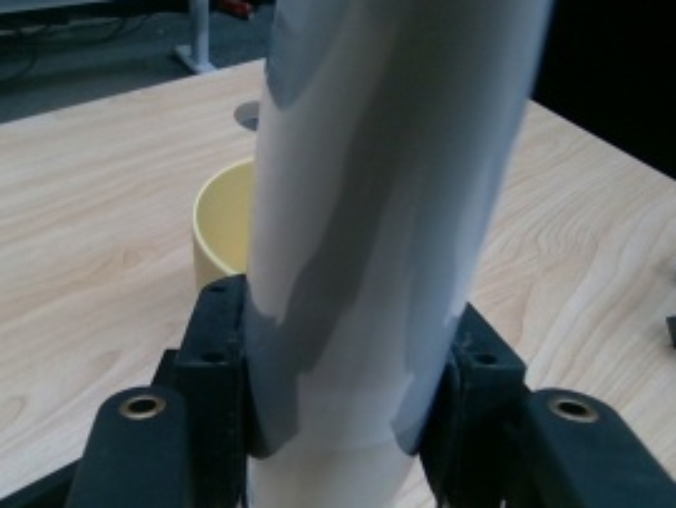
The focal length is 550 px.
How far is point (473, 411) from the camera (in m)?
0.078
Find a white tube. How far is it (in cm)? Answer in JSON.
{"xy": [403, 64], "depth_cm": 4.9}
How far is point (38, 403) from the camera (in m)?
0.263
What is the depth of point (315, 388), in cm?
7.3
